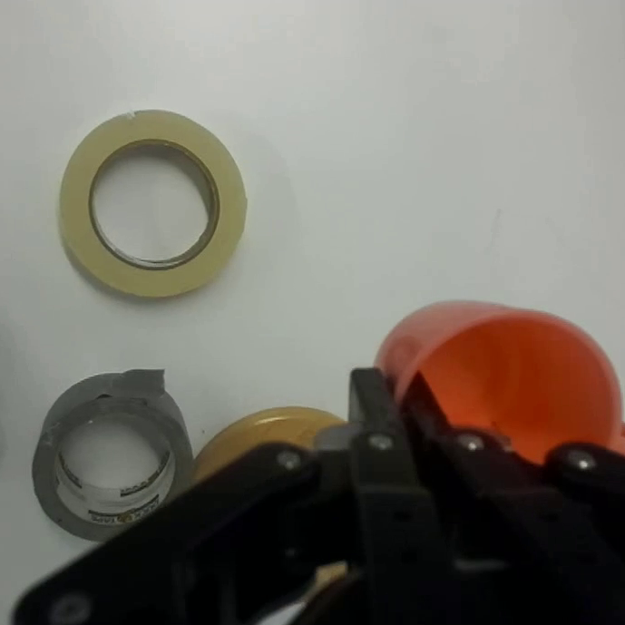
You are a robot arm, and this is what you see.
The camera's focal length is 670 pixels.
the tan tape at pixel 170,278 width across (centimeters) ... 11.6
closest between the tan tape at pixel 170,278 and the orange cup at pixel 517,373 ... orange cup
